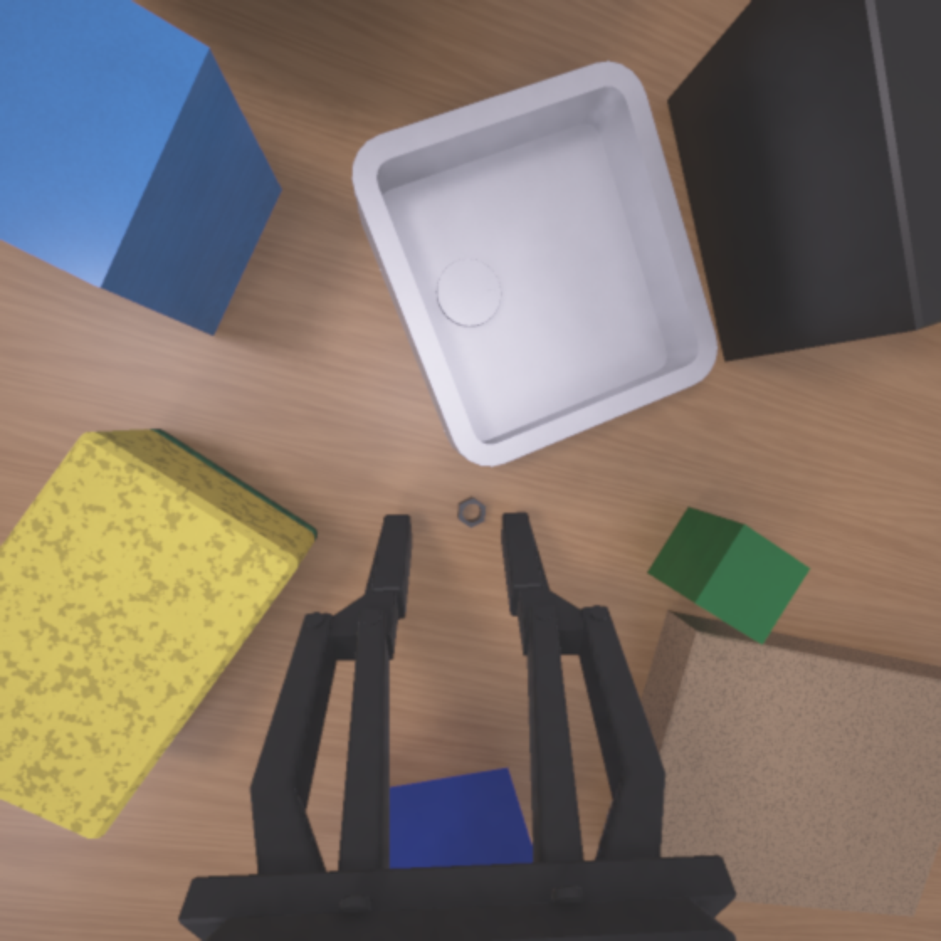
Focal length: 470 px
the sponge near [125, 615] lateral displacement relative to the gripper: 8.9 cm left.
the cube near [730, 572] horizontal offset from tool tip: 9.2 cm right.
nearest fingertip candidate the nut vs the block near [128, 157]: The nut.
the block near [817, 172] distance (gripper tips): 14.6 cm.
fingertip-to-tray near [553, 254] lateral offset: 3.6 cm right.
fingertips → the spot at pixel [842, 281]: 13.5 cm.
